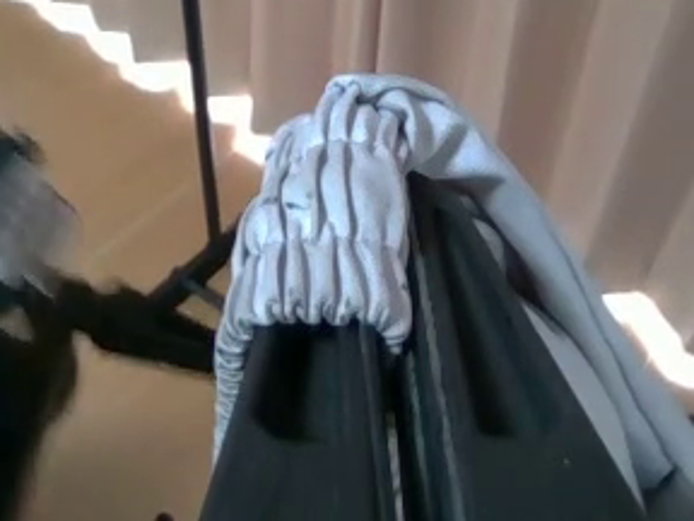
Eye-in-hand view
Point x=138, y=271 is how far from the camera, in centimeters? Close to 120 centimeters.
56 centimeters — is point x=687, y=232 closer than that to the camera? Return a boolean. false
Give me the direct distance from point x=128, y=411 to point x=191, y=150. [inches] Around 20 inches.
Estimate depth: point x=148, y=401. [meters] 1.06 meters or so.
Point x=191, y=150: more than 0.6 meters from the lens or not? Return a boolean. true
